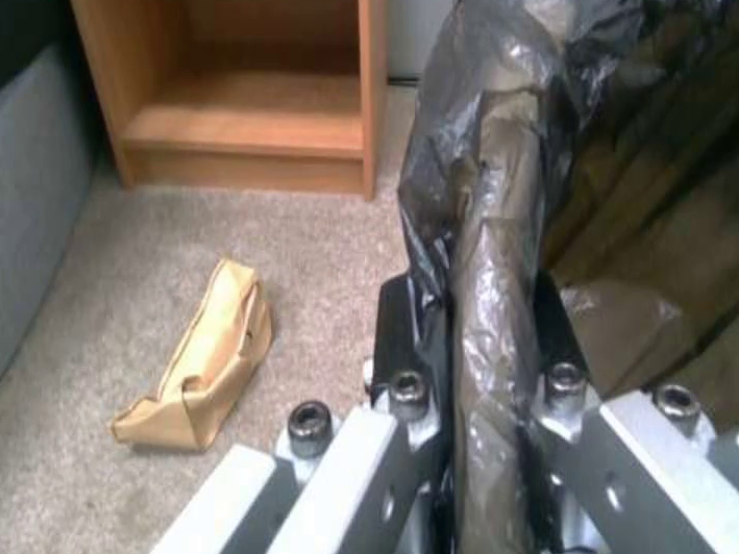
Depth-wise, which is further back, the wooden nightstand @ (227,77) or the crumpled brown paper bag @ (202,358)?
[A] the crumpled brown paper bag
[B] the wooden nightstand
B
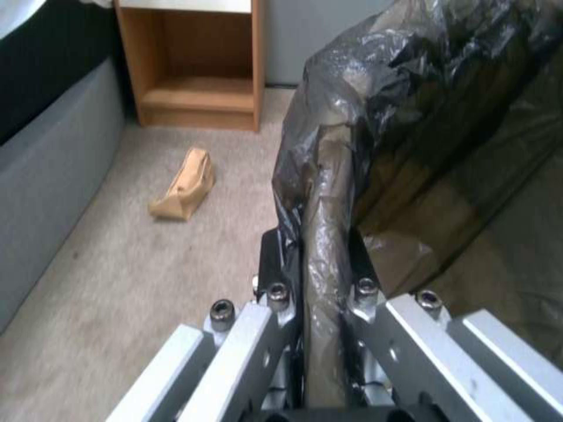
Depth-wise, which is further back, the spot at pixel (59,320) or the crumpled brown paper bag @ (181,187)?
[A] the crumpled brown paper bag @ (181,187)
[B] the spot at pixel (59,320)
A
